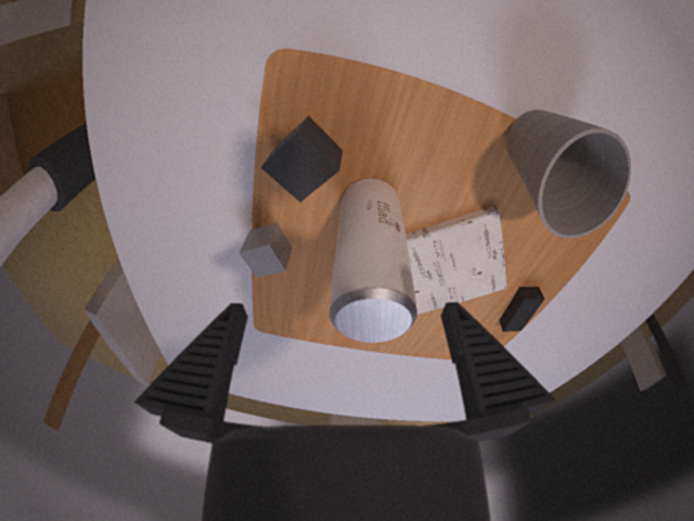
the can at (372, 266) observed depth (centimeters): 16.3
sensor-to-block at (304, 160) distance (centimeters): 19.5
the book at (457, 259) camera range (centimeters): 29.4
